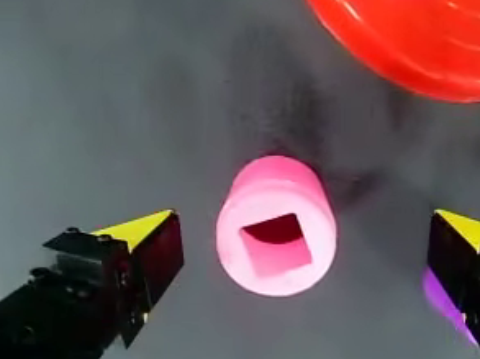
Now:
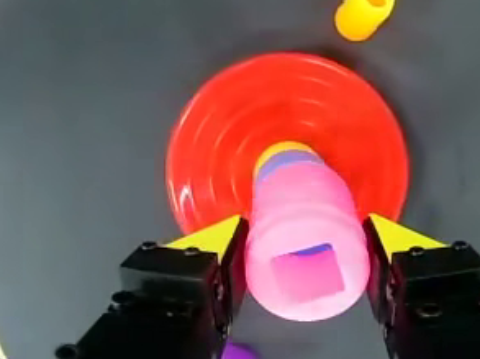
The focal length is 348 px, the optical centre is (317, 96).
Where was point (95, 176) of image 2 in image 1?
[154, 6]
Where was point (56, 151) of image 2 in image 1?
[81, 0]
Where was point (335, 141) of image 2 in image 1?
out of view
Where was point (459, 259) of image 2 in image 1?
on the gripper
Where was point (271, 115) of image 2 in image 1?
out of view
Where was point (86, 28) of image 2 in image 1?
out of view
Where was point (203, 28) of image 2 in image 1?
out of view
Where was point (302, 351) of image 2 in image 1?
out of view
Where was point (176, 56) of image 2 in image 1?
out of view
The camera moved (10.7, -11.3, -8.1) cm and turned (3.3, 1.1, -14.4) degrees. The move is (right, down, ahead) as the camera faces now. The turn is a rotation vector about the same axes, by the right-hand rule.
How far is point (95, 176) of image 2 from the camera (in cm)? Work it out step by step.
In image 1: (154, 6)
Lens distortion: too large to triangulate
Estimated depth: about 22.5 cm
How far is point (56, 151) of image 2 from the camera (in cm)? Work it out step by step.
In image 1: (81, 0)
Lens distortion: too large to triangulate
Estimated depth: about 22.1 cm
